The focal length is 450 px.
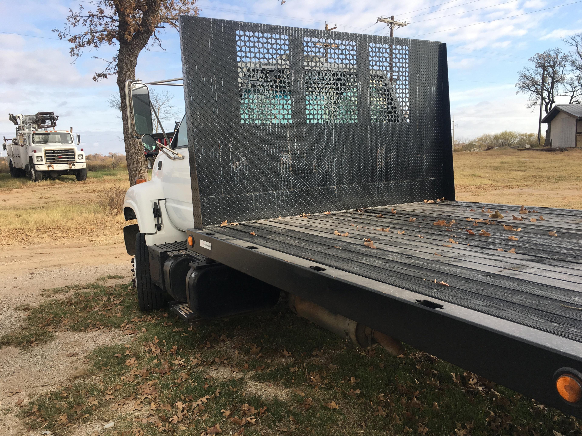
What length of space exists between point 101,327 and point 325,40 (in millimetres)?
3990

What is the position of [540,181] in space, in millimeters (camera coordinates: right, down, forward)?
(12013, -1772, 21781)

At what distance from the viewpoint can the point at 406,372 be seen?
12.5ft

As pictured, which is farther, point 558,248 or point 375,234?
point 375,234

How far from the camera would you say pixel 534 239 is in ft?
9.52

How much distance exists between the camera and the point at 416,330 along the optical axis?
67.2 inches

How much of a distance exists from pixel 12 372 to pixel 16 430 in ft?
3.52

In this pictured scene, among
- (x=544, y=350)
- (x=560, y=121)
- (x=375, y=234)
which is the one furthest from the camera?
(x=560, y=121)

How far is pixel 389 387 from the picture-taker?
3.63 meters

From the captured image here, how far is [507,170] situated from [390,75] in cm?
2600

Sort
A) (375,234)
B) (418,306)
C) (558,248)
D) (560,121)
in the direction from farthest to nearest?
1. (560,121)
2. (375,234)
3. (558,248)
4. (418,306)

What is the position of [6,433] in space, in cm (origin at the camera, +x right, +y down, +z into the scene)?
(-205, 155, 325)

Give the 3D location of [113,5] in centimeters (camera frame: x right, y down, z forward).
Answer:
(-527, -631, 1342)

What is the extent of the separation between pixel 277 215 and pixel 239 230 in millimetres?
644

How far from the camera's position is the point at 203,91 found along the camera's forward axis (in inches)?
149

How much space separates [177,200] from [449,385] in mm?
3095

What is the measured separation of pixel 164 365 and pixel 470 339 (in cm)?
325

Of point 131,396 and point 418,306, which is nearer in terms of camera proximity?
point 418,306

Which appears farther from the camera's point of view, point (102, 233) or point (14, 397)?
point (102, 233)

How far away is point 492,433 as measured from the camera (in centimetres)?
302

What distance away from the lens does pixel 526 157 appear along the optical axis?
33656mm

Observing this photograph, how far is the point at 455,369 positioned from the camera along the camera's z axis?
387 cm

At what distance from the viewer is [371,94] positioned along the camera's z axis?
4605 millimetres
